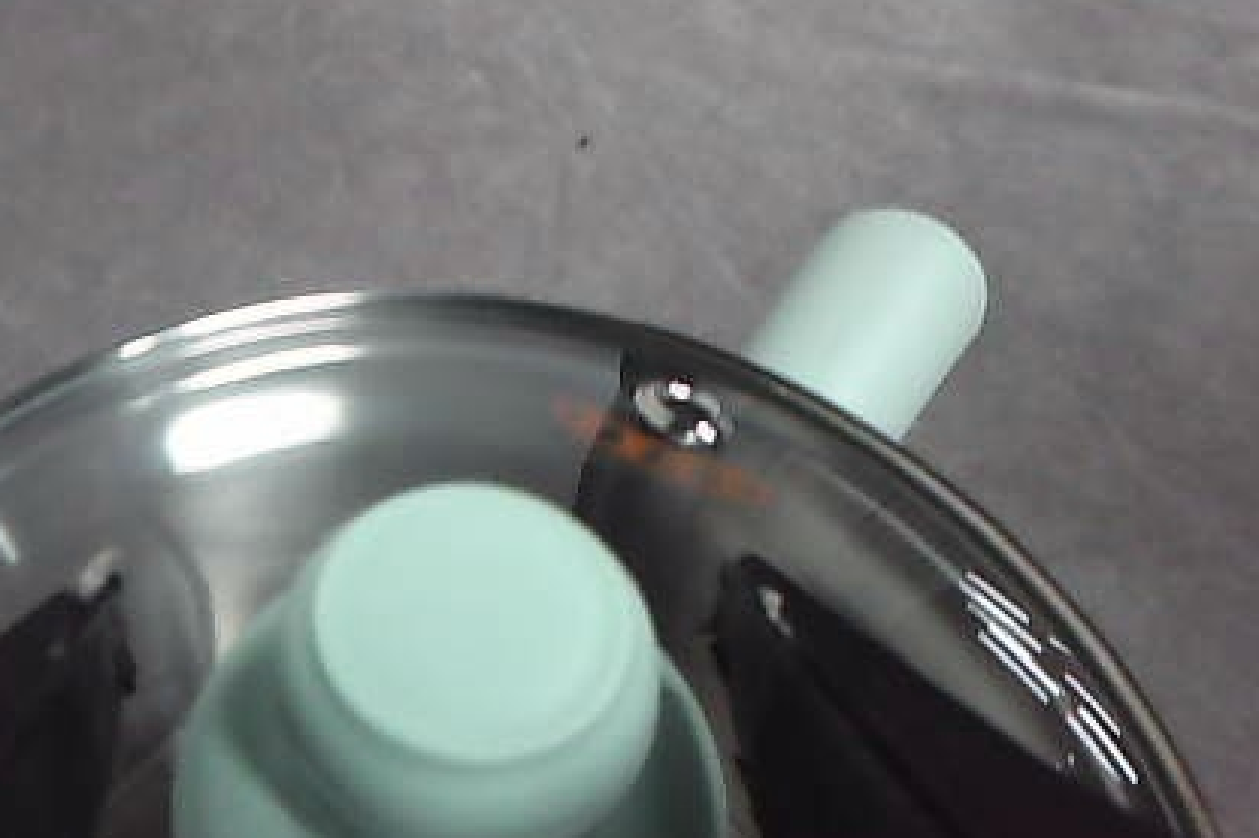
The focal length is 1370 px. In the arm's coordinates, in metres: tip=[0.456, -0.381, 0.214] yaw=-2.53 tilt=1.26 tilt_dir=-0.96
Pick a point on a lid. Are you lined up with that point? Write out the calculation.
Lid: at (192, 458)
Where the gripper would land if lowered vertically: (436, 607)
Gap right in the picture ≈ -0.033 m
Gap up in the picture ≈ 0.051 m
Picture right, in the arm's axes = (cos(yaw), sin(yaw)) = (cos(-2.53), sin(-2.53)) = (-0.819, -0.574)
Picture up, in the arm's axes = (-sin(yaw), cos(yaw)) = (0.574, -0.819)
Move = gap right × picture right + gap up × picture up = -0.033 × (-0.819, -0.574) + 0.051 × (0.574, -0.819) = (0.056, -0.023) m
New position = tip + move = (0.456, -0.381) + (0.056, -0.023) = (0.512, -0.404) m
Distance to move = √(0.056² + (-0.023)²) = 0.061 m
Lined up (within 0.02 m)? 0.061 ≥ 0.02, so no
